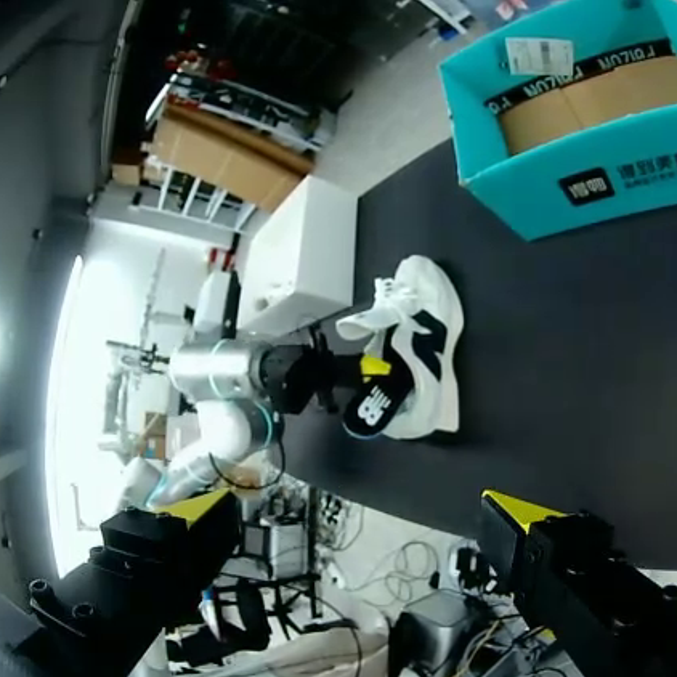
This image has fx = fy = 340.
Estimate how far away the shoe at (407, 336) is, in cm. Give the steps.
True span ~ 24.8 cm
Endpoints: (382, 279), (450, 430)
Apparent span = sqrt((450 - 382)**2 + (430 - 279)**2) = 166 px
Depth = focal length * true span / apparent span = 340 * 24.8 / 166 = 50.8 cm
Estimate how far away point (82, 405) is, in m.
3.591
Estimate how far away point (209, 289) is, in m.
1.799
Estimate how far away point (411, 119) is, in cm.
192.1
